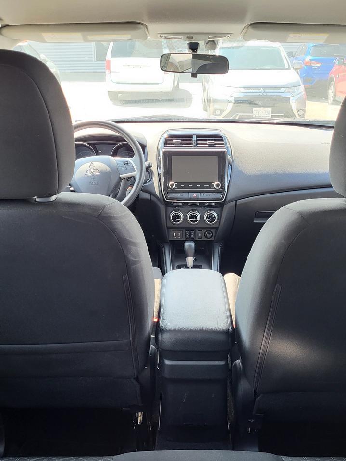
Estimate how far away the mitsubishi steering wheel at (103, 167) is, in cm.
169.9
